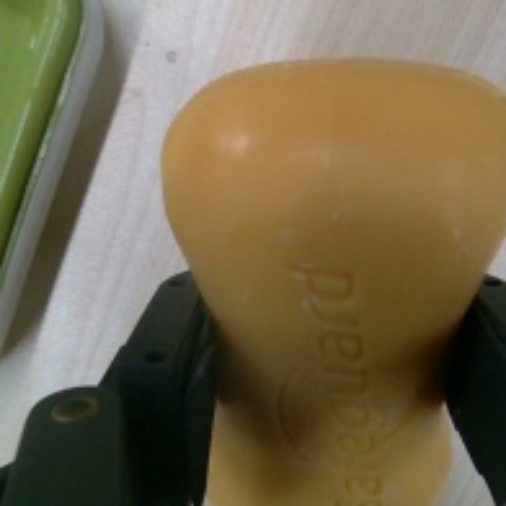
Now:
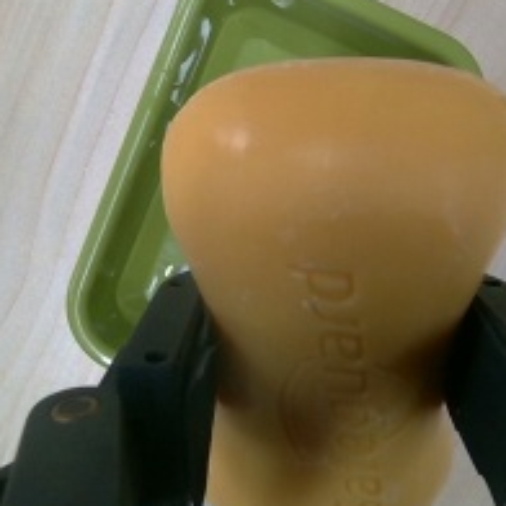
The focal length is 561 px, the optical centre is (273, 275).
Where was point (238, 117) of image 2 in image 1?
moved
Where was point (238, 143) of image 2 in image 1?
moved
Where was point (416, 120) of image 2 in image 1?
moved
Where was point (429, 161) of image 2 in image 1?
moved
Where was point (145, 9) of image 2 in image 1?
out of view
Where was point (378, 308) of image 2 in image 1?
moved
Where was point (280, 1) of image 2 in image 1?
out of view
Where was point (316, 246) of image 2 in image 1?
moved
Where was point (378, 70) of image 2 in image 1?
moved
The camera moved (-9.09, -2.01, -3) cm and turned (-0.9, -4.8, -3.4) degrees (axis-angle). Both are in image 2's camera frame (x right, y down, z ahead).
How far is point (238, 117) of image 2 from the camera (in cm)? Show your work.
Match in image 1: it moved, so can't triangulate
Estimated depth ≈ 7.2 cm
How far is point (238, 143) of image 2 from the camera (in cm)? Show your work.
Match in image 1: it moved, so can't triangulate
Estimated depth ≈ 7.2 cm
